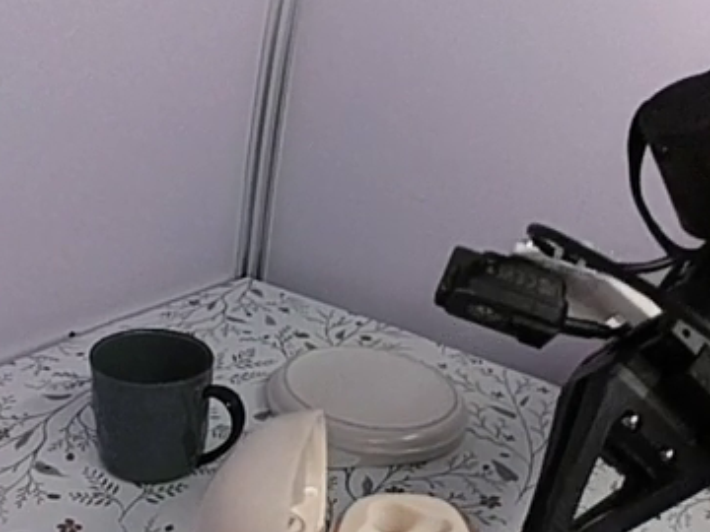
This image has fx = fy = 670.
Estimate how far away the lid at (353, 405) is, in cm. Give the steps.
Real span ≈ 17.2 cm
Endpoints: (271, 405), (464, 405)
Span in pixels = 464 - 271 = 193 px
Depth = focal length · real span / span in pixels = 670 · 17.2 / 193 = 59.7 cm
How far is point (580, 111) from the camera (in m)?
0.691
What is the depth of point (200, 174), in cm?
78.7
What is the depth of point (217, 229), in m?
0.854
